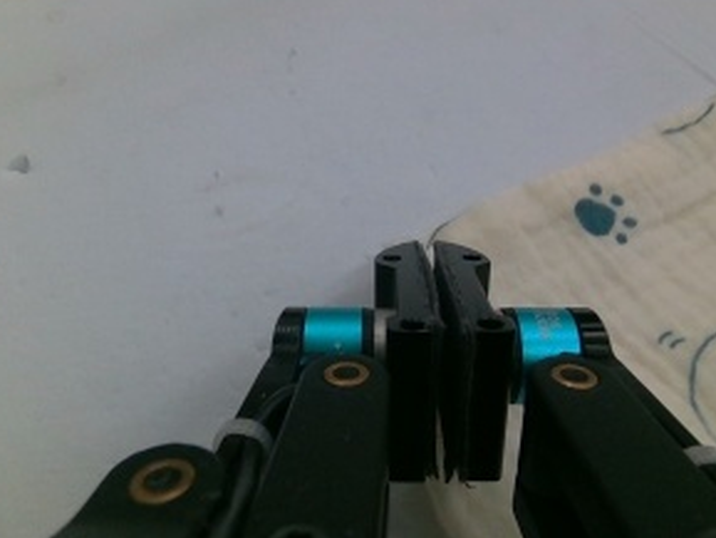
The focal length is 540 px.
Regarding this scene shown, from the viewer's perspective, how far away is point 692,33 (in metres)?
0.171

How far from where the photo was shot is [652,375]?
11.5cm

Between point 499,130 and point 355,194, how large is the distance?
4.7 cm

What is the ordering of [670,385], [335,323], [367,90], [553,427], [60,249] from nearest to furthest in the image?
[553,427] → [335,323] → [670,385] → [60,249] → [367,90]

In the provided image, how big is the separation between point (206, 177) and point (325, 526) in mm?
113

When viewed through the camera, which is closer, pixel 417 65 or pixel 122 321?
pixel 122 321

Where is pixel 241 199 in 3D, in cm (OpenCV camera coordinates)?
(-3.0, -1.8, 14.1)

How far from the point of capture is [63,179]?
0.145m

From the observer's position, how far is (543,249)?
13.1 cm

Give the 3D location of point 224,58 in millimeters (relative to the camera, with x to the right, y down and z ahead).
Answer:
(-42, -66, 168)

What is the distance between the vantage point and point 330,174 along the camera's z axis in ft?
0.473

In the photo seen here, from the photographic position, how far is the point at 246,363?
0.118 meters

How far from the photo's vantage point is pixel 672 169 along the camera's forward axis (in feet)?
0.469

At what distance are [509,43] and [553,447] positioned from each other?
14.3cm

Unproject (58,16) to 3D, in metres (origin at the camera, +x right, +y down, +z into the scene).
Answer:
(-0.101, -0.085, 0.181)

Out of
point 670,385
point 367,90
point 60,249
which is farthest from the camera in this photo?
point 367,90

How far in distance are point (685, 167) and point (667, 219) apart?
0.78 inches

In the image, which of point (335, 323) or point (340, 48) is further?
point (340, 48)

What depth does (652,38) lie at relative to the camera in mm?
170

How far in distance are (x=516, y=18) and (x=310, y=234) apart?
107 millimetres

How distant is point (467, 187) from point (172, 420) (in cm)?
9.0

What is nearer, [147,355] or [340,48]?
[147,355]

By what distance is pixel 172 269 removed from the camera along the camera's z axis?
0.428ft
